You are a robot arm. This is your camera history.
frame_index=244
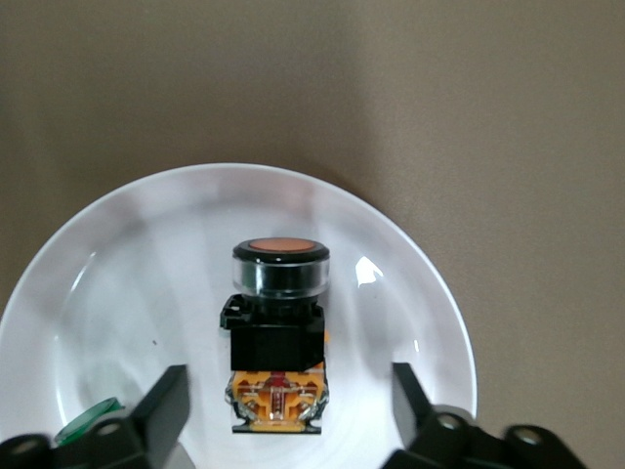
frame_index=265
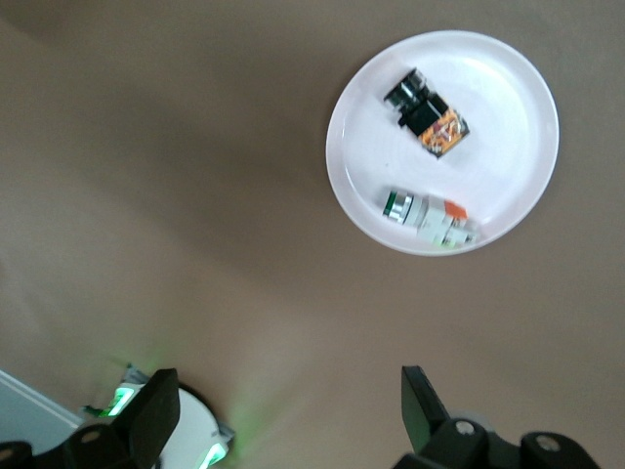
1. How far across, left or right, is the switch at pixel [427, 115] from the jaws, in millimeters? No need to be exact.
right 99mm
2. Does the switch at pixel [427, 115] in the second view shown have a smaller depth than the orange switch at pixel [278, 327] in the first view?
no
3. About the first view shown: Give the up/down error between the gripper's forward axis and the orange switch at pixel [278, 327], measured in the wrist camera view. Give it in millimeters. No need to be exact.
up 34mm
